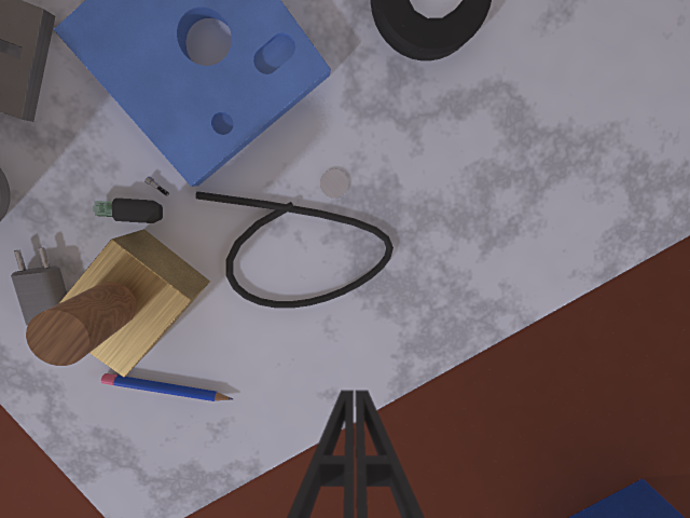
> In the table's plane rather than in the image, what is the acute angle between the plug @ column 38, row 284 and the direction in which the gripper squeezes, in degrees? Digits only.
85
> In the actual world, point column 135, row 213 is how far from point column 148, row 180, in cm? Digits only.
2.8
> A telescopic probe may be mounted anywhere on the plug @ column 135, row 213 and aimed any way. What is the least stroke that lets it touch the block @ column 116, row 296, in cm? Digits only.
0.6
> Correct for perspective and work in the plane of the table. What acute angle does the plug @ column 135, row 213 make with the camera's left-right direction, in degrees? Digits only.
4
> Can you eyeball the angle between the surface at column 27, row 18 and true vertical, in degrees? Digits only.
90
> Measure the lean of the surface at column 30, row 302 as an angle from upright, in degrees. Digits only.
90
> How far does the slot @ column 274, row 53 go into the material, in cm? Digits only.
0.5
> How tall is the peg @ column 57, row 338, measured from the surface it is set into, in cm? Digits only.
6.0
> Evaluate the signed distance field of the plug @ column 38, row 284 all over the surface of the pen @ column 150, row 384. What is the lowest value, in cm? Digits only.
5.6
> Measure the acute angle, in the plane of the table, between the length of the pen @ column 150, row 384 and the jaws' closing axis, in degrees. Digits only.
14
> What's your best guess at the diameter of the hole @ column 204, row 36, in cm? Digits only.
3.8
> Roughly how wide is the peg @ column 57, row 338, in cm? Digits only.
3.4
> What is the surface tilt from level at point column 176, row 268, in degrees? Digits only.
90
